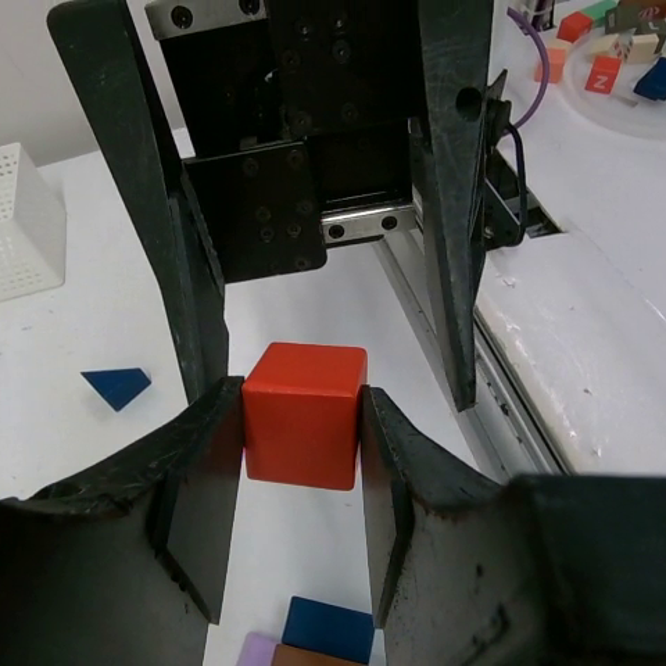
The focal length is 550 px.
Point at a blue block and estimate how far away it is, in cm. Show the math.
Location: (328, 630)
Edge pixels: (287, 620), (372, 640)
Apparent span = √((372 - 287)² + (640 - 620)²) = 87 px
Actual span ≈ 5.8 cm
Distance from the camera = focal length × actual span / apparent span = 550 × 5.8 / 87 = 36.7 cm
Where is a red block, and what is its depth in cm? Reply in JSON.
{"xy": [303, 387], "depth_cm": 13.8}
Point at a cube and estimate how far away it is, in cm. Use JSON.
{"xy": [605, 68], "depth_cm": 66.9}
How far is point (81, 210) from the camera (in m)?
0.653
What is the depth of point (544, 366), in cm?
47.7
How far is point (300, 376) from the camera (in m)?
0.144
